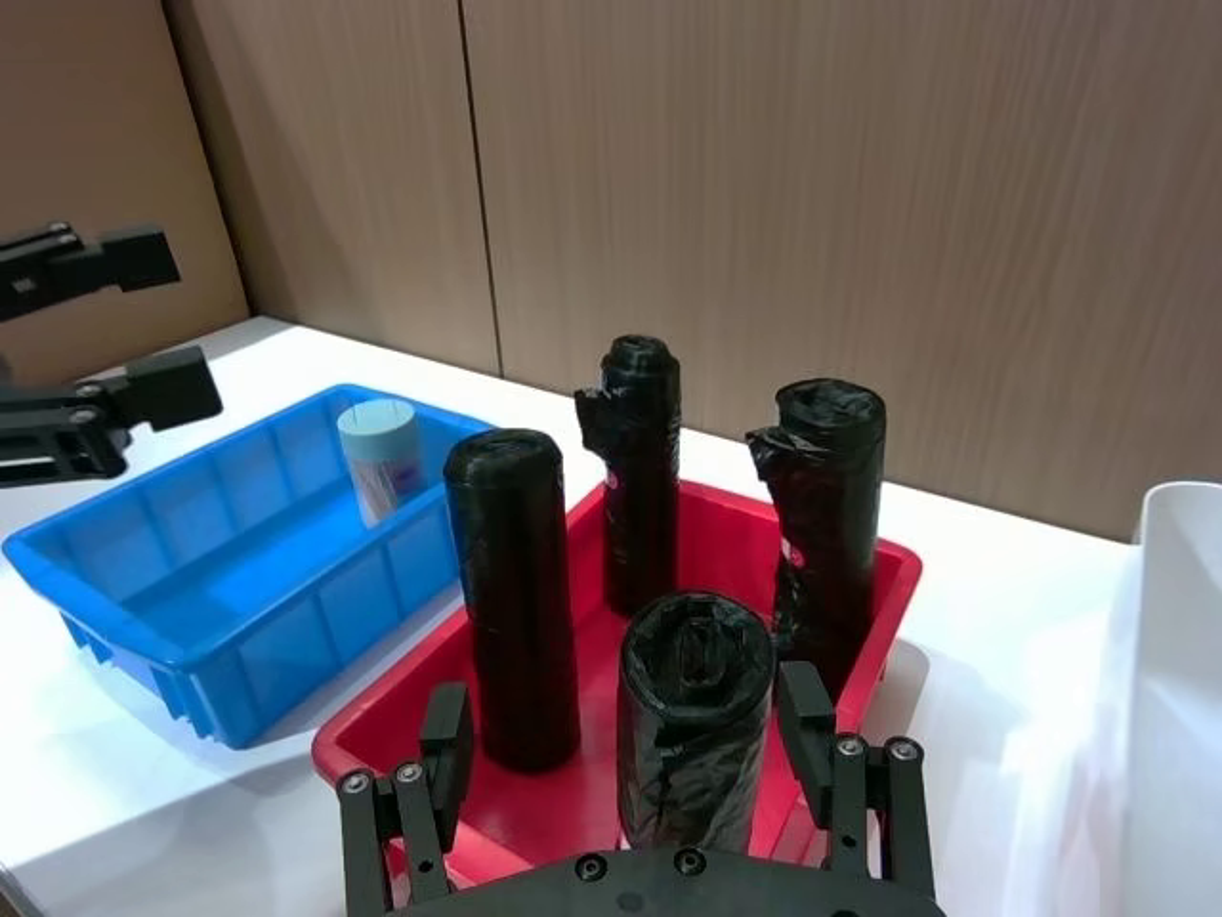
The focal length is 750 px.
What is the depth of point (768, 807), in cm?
33.2
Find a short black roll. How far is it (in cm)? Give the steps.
Location: (697, 717)
Edge pixels: (617, 716), (765, 725)
Size in pixels = sqrt((765 - 617)^2 + (725 - 716)^2) = 148 px
Physical size: about 3.8 cm
Distance = focal length * physical size / size in pixels = 750 * 3.8 / 148 = 19.3 cm
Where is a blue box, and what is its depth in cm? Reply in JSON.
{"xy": [174, 575], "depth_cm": 47.7}
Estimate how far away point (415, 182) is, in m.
0.69
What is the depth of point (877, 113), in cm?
46.1
